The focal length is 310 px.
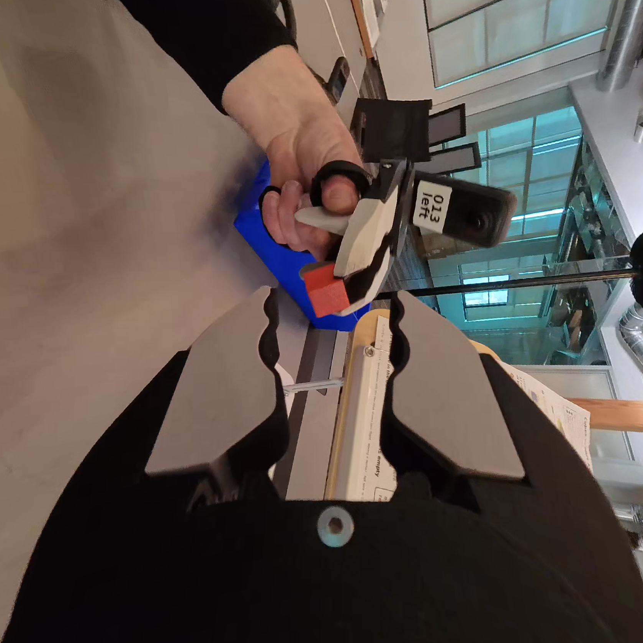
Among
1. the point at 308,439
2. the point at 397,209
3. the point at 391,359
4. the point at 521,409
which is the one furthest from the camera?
the point at 308,439

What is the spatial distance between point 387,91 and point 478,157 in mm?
4331

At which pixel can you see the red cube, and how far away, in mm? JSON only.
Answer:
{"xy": [326, 293], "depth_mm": 163}

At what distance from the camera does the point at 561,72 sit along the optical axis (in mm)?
3822

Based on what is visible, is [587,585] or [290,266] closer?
[587,585]

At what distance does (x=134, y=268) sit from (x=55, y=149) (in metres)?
0.102

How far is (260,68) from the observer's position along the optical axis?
0.762 feet

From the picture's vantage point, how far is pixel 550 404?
1.466ft

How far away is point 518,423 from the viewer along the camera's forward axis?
0.071 metres

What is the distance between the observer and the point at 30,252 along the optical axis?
22.8cm

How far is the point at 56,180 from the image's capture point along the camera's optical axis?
243 mm

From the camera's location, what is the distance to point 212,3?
212 mm

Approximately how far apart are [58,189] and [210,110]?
22.8 centimetres

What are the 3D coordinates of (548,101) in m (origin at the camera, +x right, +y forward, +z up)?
(3.189, 4.047, 3.085)

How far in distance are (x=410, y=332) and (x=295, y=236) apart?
170 millimetres

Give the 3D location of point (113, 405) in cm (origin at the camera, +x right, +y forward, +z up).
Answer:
(-17.5, 27.3, -7.0)

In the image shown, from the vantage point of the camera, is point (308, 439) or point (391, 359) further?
point (308, 439)

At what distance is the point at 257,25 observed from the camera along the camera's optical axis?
0.729 feet
